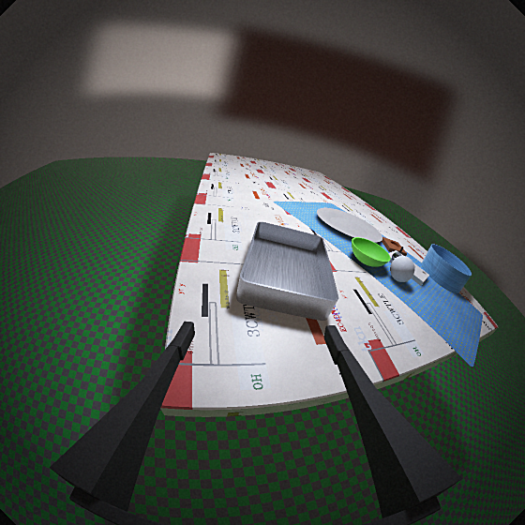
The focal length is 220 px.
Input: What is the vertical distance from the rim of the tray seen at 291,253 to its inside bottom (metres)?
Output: 0.035 m
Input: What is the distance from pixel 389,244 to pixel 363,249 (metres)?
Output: 0.147 m
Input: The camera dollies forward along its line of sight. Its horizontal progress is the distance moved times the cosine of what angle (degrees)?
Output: 33°
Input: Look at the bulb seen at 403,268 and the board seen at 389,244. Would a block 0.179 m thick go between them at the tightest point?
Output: no
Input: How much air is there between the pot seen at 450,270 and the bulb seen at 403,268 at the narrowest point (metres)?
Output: 0.133 m
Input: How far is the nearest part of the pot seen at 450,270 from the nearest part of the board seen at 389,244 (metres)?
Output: 0.060 m
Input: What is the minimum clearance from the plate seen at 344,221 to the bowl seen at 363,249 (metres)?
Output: 0.032 m
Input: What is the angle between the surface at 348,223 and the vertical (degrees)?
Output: 88°
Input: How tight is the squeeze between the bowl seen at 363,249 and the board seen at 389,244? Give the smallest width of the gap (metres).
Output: 0.096 m
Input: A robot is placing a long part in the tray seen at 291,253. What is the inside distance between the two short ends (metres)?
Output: 0.186 m
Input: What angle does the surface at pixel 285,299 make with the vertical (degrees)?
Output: 0°
